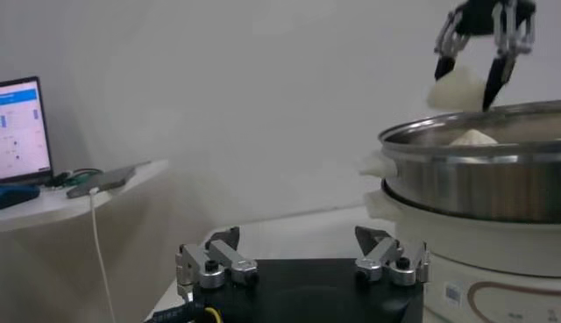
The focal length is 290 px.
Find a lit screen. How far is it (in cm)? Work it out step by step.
Location: (19, 127)
Opposite edges: (14, 81), (26, 174)
Apparent size = sqrt((26 - 14)**2 + (174 - 81)**2) = 94 px
True size ~ 22.7 cm
Distance = focal length * true size / apparent size = 290 * 22.7 / 94 = 70.0 cm
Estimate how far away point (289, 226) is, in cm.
70.8
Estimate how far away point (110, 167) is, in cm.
78.2
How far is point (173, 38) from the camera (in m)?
0.700
